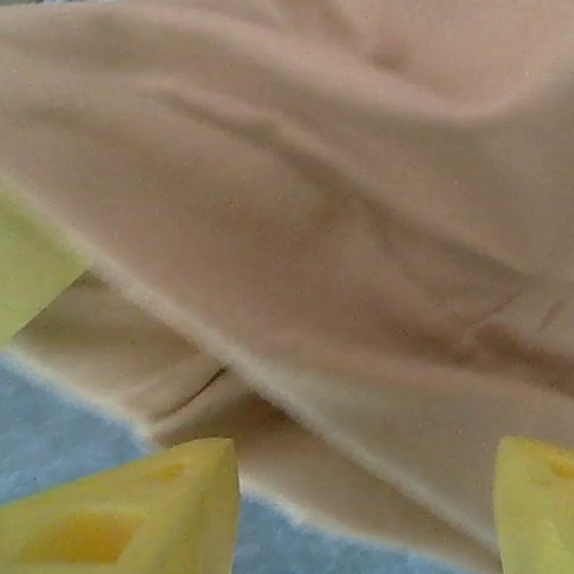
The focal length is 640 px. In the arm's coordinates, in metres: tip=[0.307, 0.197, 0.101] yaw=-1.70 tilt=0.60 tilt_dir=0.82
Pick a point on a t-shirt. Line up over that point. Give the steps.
T-shirt: pixel (455, 134)
Where the gripper would land: (435, 405)
Error right in the image ≈ 0.003 m
Error up in the image ≈ 0.048 m
Image right, in the arm's axes = (cos(yaw), sin(yaw)) = (cos(-1.70), sin(-1.70)) = (-0.129, -0.992)
Image up, in the arm's axes = (-sin(yaw), cos(yaw)) = (0.992, -0.129)
Move = error right · image right + error up · image up = 0.003 · (-0.129, -0.992) + 0.048 · (0.992, -0.129) = (0.047, -0.009) m
Target = tip + move = (0.307, 0.197) + (0.047, -0.009) = (0.354, 0.188) m
Distance to move = √(0.047² + (-0.009)²) = 0.048 m
Lined up already (within 0.02 m)? 0.048 ≥ 0.02, so no
